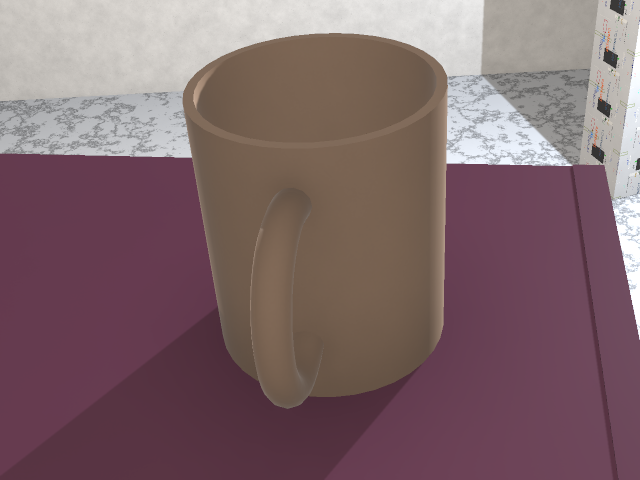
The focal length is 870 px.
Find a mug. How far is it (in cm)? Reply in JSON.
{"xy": [342, 198], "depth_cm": 22.1}
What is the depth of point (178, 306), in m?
0.301
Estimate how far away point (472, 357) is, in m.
0.271
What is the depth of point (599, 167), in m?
0.356
